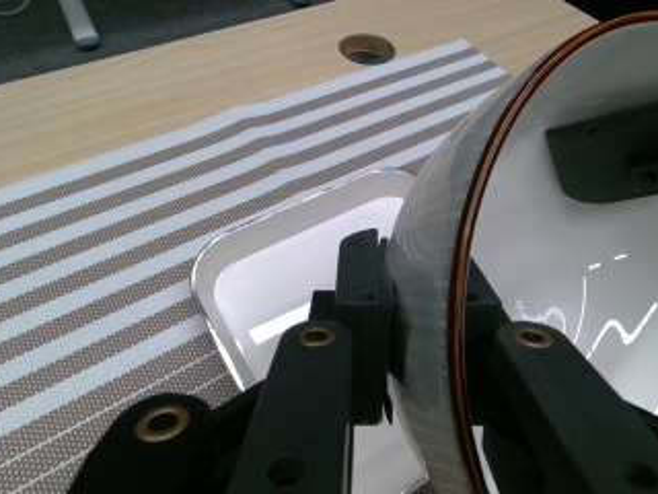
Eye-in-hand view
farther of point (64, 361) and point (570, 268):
point (64, 361)
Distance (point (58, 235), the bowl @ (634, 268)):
28.0 centimeters
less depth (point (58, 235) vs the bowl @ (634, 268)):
the bowl @ (634, 268)
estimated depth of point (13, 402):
20.9 centimeters
